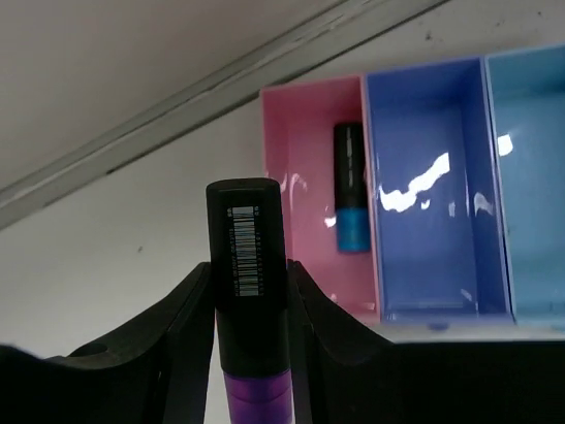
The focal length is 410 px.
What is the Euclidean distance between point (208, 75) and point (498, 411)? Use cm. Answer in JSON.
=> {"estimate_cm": 39.6}
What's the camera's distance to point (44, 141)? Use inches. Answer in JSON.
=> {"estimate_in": 15.4}
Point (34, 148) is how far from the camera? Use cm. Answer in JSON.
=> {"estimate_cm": 39.3}
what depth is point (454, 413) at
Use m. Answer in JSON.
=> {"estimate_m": 0.030}
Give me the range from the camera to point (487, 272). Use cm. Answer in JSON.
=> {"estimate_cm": 27.5}
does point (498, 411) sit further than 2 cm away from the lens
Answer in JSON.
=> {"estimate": true}
